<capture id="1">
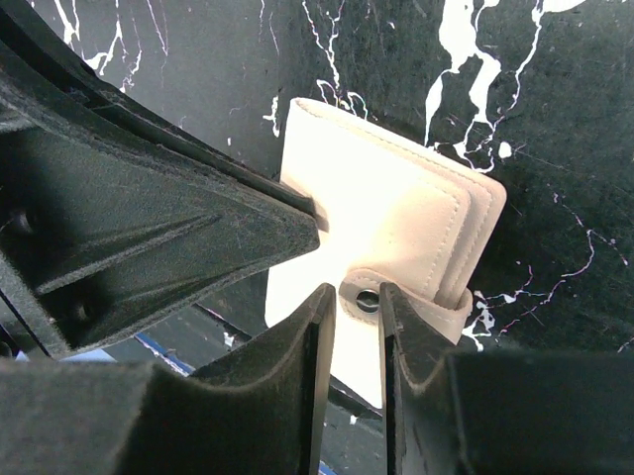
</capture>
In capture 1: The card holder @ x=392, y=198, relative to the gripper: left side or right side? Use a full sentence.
The lateral correction needed for the card holder @ x=392, y=198 is to the right.
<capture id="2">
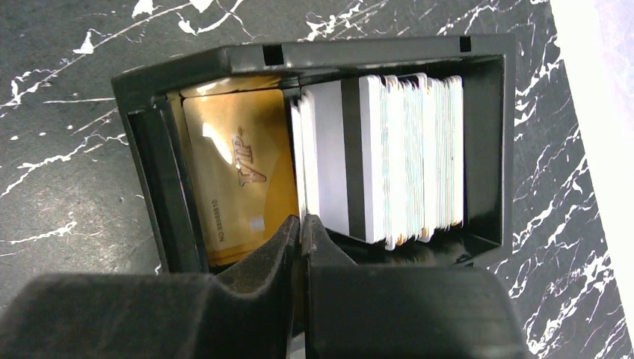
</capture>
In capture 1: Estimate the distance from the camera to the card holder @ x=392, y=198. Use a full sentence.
Looking through the camera, the card holder @ x=392, y=198 is about 13.8cm away.
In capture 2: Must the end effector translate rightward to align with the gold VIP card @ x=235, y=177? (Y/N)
N
